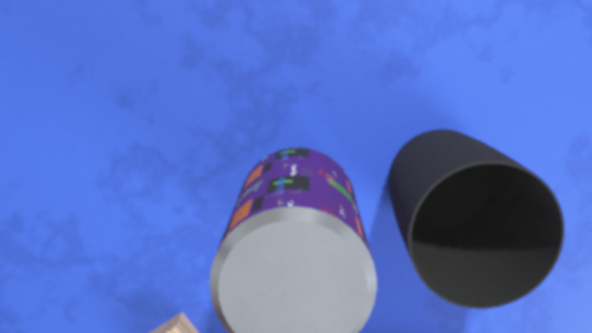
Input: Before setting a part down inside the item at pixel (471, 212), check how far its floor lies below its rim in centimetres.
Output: 9
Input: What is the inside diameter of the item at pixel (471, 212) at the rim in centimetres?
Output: 6
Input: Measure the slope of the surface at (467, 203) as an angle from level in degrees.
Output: 0
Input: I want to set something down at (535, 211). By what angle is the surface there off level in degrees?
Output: 89
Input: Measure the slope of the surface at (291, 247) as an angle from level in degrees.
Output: 0
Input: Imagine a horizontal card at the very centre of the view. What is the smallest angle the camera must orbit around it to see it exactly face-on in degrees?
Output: 13
